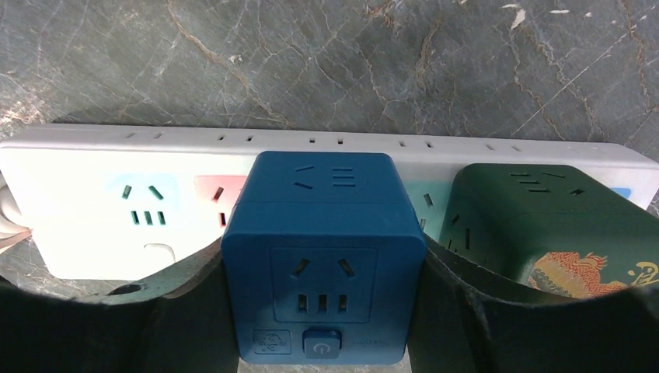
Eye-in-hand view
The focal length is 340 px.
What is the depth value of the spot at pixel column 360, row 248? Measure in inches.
3.8 inches from the camera.
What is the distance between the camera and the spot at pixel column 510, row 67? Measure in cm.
Its depth is about 15.7 centimeters.
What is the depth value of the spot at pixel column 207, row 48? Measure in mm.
About 151 millimeters.
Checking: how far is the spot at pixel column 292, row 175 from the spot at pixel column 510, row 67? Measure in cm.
Best guess: 11.6 centimeters.
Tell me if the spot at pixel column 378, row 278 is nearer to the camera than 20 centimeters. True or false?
True.
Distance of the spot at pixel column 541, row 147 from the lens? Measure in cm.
16.2 centimeters or so.
